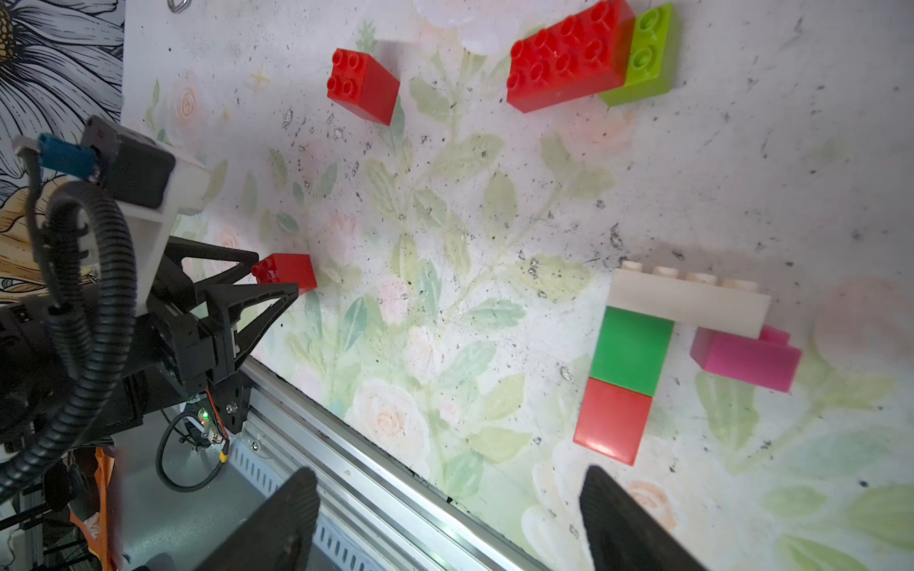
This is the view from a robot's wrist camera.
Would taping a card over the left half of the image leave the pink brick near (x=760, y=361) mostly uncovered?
yes
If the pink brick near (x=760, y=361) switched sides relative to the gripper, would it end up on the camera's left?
yes
